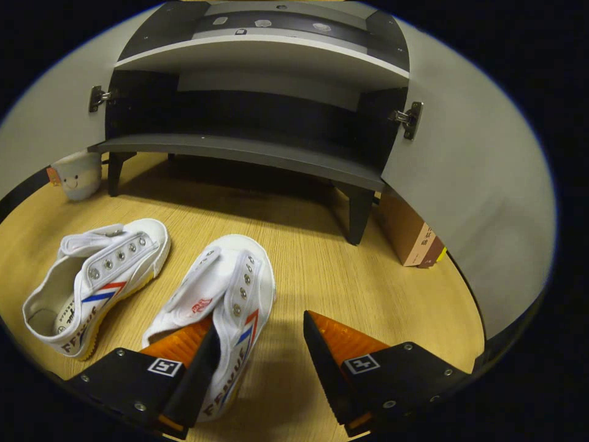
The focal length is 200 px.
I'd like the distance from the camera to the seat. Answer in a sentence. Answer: I'd need a view that shows the seat, and this one doesn't.
Is a cardboard box visible? Answer: Yep
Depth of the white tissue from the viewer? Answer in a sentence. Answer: There isn't a white tissue in this view.
The surface at (275,101) and the surface at (393,347): which of them is farther from the lens? Tell me briefly. Answer: the surface at (275,101)
Which object has the greater depth, the surface at (156,234) or the surface at (375,132)? Answer in a sentence. Answer: The surface at (375,132) is further away.
